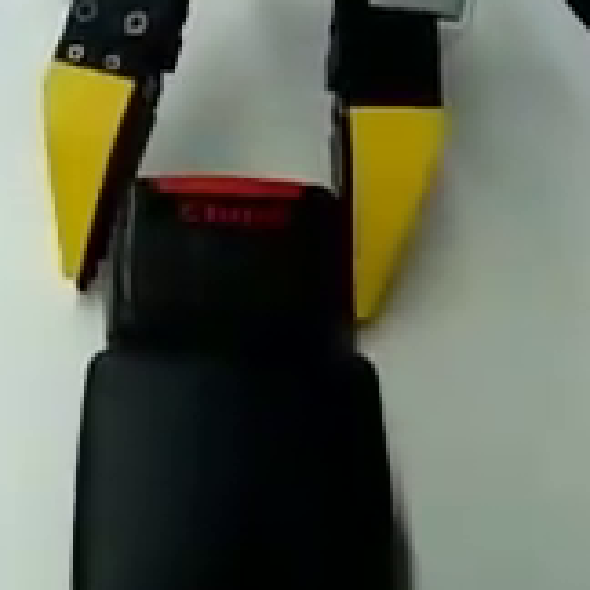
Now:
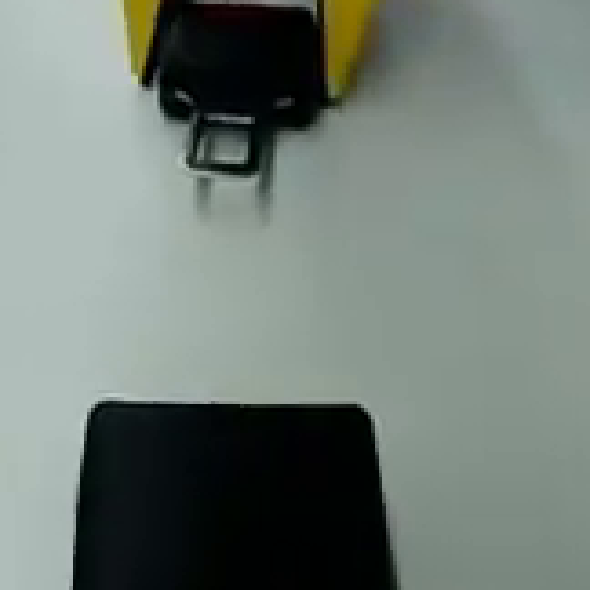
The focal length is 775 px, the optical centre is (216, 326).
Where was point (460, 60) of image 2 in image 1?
out of view
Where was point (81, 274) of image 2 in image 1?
out of view
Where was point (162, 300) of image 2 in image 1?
out of view
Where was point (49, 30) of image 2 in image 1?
out of view
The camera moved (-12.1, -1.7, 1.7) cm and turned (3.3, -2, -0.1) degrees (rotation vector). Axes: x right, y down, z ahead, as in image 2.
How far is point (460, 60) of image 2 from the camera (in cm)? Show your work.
Match in image 1: out of view, so can't triangulate
Estimated depth ≈ 28.2 cm
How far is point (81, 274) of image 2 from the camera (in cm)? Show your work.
Match in image 1: out of view, so can't triangulate
Estimated depth ≈ 19.1 cm
